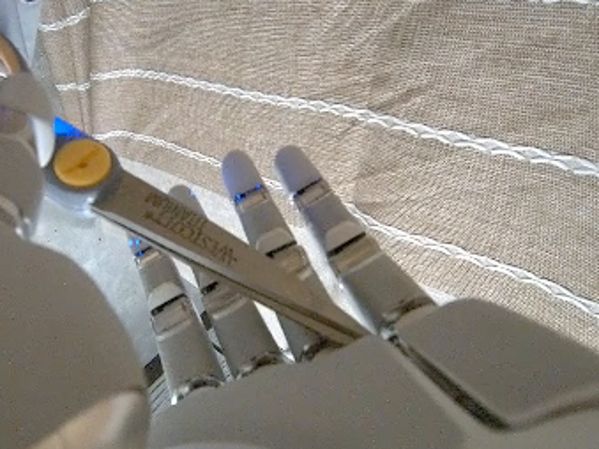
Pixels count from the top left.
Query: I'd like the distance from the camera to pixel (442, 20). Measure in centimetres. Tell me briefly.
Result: Around 39.0 cm.
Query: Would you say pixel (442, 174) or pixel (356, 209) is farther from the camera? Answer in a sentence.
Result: I'd go with pixel (356, 209).
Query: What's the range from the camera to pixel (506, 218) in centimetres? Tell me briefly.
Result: 42.6 cm or so.
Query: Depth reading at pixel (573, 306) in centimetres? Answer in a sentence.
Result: That's 42.8 cm.
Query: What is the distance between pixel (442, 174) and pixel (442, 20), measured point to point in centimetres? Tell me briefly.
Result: Just about 12.6 cm.
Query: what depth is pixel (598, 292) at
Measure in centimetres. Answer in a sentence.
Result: I'd say 41.2 cm.
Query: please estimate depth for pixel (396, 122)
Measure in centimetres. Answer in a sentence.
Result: That's 44.5 cm.
